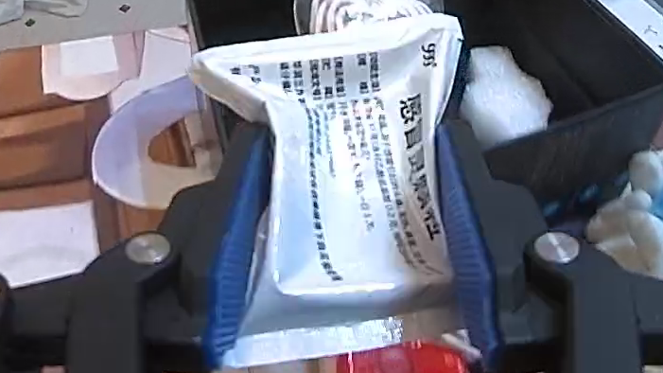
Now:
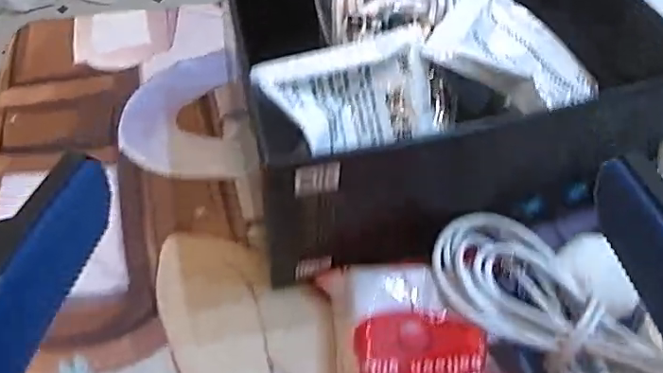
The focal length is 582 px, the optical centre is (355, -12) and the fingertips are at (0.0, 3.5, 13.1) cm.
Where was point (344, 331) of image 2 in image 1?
[327, 361]
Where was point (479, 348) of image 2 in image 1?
[459, 372]
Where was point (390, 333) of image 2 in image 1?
[372, 361]
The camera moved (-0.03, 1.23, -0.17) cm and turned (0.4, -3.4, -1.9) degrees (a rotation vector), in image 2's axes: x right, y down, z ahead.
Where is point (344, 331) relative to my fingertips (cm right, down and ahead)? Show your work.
Match in image 1: (327, 361)
Lens distortion: too large to triangulate
Depth ≈ 16.5 cm
Right of the camera ≈ -0.3 cm
Down from the camera ≈ 11.1 cm
From the fingertips = (right, down, depth) - fingertips = (-0.3, 11.1, 16.5) - (0.0, 3.5, 13.1) = (-0.3, 7.6, 3.4) cm
Between the fingers? no
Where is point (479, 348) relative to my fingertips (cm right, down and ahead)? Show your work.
Match in image 1: (459, 372)
Lens distortion: too large to triangulate
Depth ≈ 15.3 cm
Right of the camera ≈ 3.9 cm
Down from the camera ≈ 11.2 cm
From the fingertips = (right, down, depth) - fingertips = (3.9, 11.2, 15.3) - (0.0, 3.5, 13.1) = (3.9, 7.7, 2.2) cm
Between the fingers? no
